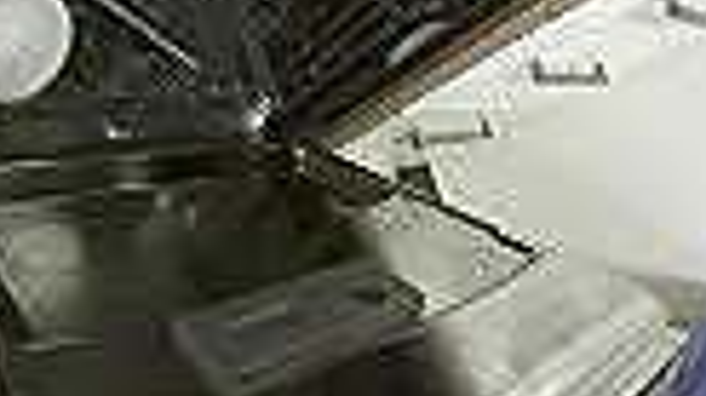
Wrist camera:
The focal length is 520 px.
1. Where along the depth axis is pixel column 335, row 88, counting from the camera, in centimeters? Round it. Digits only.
83
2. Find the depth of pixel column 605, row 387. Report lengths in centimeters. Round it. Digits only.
41
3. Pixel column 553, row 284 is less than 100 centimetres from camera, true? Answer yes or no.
yes
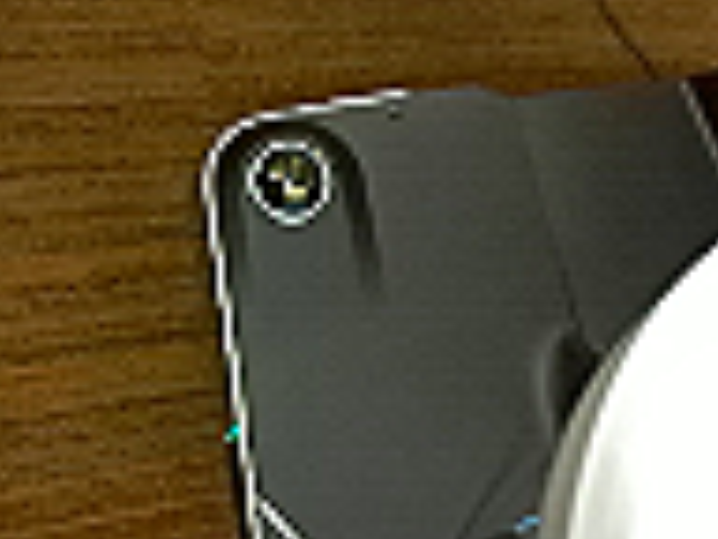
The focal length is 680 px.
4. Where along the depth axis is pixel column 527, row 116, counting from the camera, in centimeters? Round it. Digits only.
55
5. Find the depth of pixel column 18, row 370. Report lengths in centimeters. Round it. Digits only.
58
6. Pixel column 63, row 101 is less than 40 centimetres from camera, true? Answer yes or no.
no
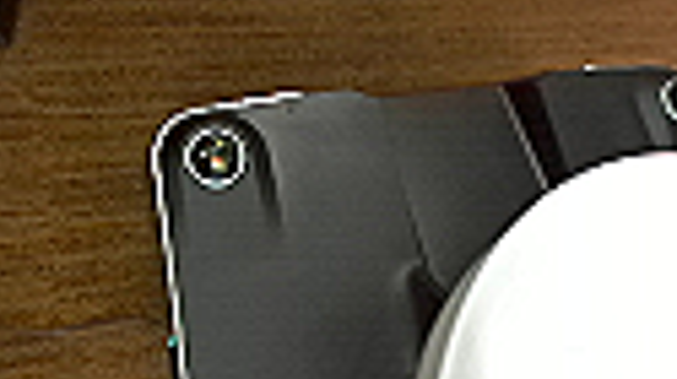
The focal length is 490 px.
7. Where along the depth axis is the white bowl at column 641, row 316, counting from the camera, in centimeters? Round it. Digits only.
14
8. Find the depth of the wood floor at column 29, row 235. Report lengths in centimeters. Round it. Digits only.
59
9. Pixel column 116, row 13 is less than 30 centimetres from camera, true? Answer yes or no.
no
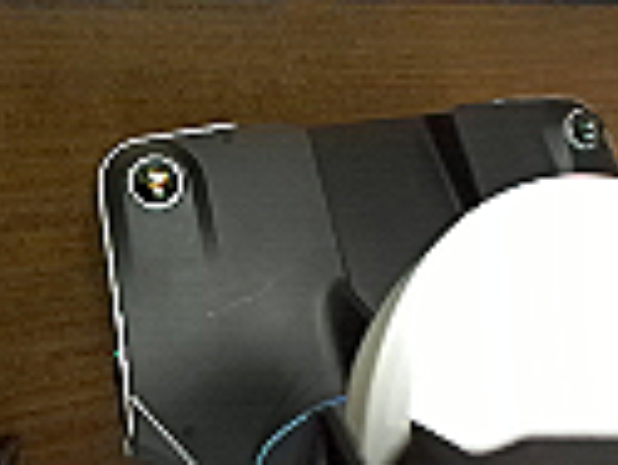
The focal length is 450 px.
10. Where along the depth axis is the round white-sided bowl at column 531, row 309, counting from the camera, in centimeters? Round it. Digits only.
15
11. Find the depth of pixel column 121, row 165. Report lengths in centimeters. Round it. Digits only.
44
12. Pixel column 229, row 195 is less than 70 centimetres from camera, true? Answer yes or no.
yes
